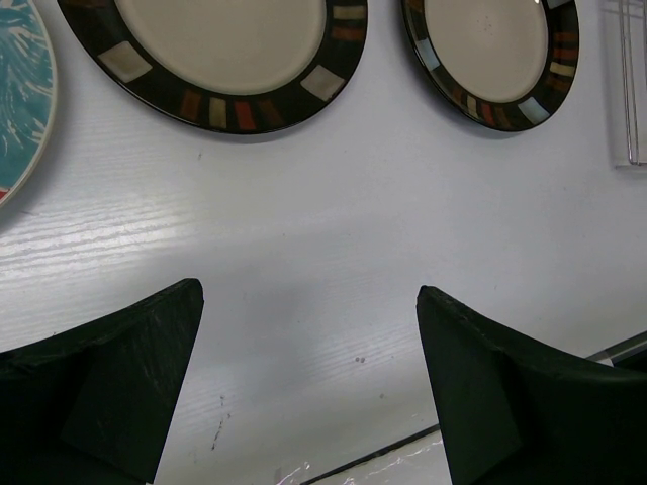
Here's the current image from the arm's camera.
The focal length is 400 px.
How far forward along the gripper's axis does the dark-rimmed plate near column 97, row 22 sit relative to the gripper's fingertips?
A: 0.19 m
B: 0.42 m
A
gripper to the dark-rimmed plate near column 97, row 22: go left or go right?
A: left
B: right
A
